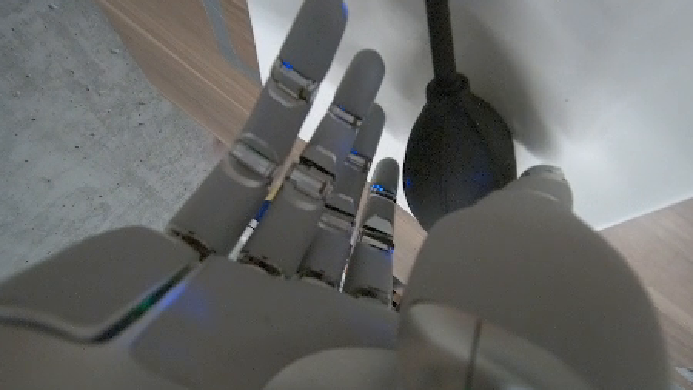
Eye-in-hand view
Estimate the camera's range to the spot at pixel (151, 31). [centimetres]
38.5 centimeters
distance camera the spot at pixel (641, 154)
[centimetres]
10.9 centimeters
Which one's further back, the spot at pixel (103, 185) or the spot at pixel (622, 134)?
The spot at pixel (103, 185)
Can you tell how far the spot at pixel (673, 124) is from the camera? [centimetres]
9.4 centimeters
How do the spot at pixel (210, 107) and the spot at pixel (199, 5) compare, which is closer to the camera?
The spot at pixel (199, 5)
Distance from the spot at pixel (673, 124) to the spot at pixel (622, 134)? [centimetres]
1.7 centimeters
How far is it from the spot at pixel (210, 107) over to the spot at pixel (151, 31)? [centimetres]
9.5 centimeters
